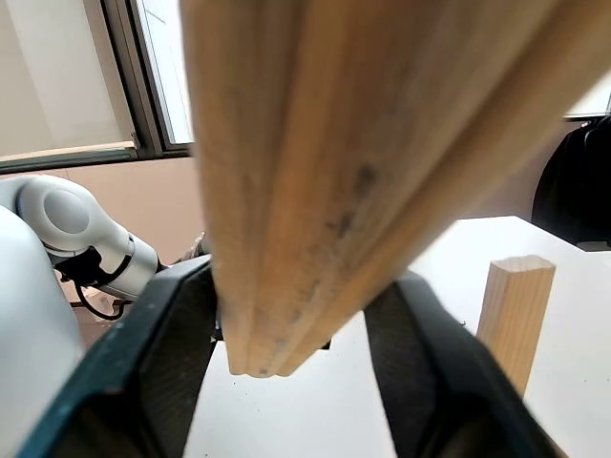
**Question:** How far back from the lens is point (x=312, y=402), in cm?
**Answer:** 36.9 centimeters.

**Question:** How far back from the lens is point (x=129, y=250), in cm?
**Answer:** 34.9 centimeters.

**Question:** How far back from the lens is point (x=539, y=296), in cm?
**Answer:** 19.0 centimeters.

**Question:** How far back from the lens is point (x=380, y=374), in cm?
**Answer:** 7.6 centimeters.

